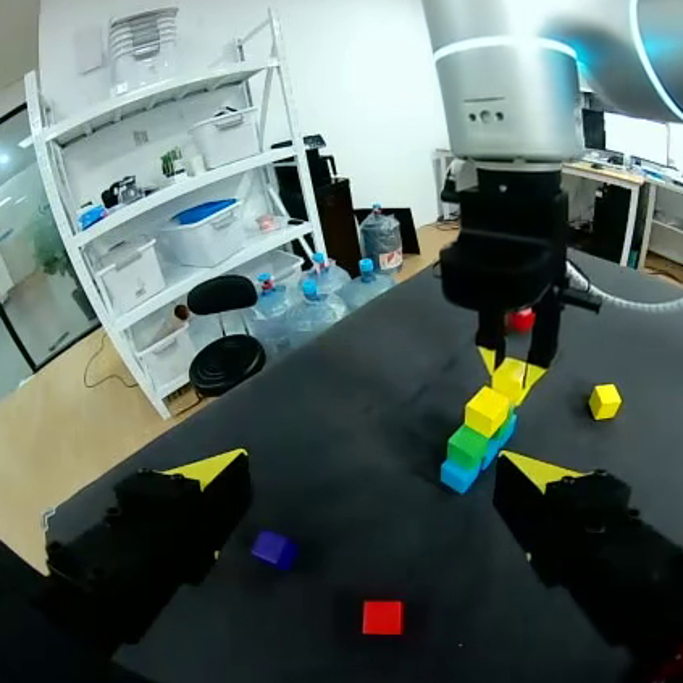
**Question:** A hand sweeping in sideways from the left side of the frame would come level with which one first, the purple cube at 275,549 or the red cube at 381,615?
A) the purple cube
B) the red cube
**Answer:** A) the purple cube

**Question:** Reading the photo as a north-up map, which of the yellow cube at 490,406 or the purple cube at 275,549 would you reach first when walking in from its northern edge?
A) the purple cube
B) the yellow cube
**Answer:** B) the yellow cube

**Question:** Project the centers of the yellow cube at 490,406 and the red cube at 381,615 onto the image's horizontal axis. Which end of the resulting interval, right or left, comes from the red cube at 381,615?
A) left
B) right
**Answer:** A) left

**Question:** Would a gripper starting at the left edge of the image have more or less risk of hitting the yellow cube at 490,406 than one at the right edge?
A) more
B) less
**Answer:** B) less

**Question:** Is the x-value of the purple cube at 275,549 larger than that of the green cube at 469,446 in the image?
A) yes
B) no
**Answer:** B) no

